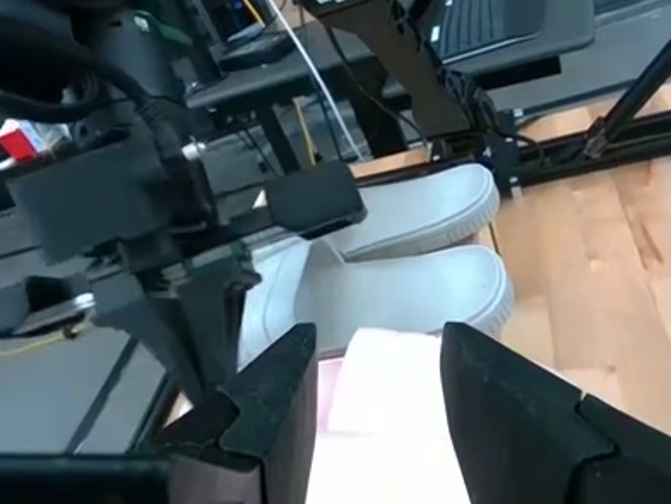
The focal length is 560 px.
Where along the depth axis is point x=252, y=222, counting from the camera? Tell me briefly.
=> Measured from the camera, point x=252, y=222 is 253 mm away.
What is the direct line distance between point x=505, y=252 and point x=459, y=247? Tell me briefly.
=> The segment joining point x=505, y=252 and point x=459, y=247 has a length of 265 mm.
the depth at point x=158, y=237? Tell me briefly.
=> From where the picture was taken, point x=158, y=237 is about 241 mm away.
